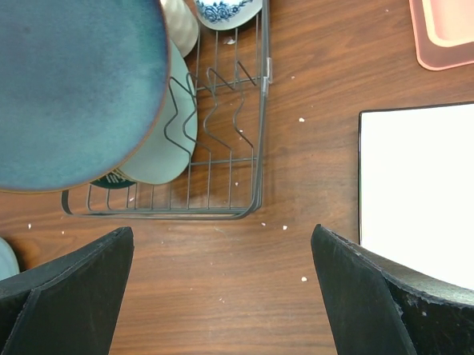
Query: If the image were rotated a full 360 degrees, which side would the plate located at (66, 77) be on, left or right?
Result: Left
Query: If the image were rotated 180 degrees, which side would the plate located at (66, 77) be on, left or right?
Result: Right
